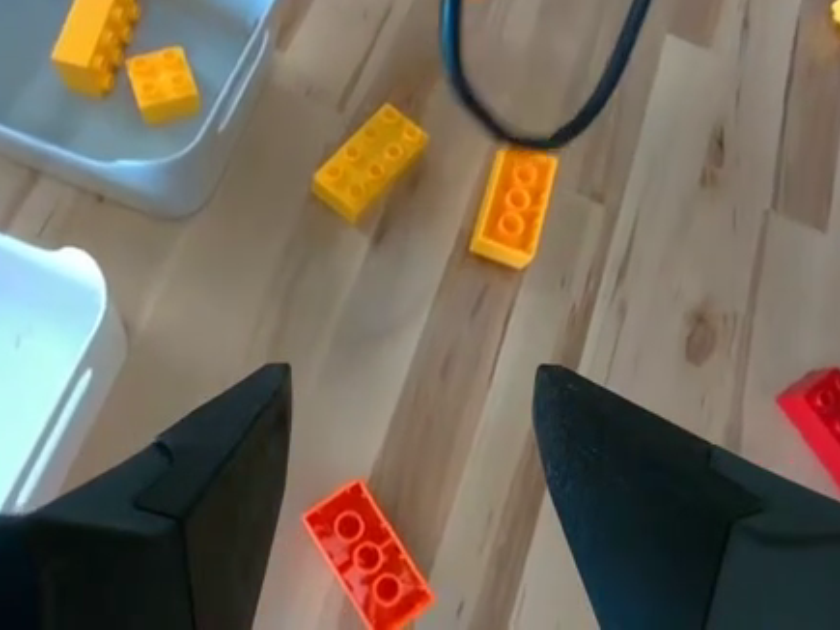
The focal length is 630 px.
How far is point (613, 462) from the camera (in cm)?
8.1
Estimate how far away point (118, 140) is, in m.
0.342
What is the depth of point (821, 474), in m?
0.341
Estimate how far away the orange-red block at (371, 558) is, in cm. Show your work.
Actual size ≈ 3.2 cm
Edge pixels: (338, 579), (400, 540)
Size in the image = √((400 − 338)² + (579 − 540)²) = 73 px
Depth = focal length × actual size / size in the image = 630 × 3.2 / 73 = 27.6 cm
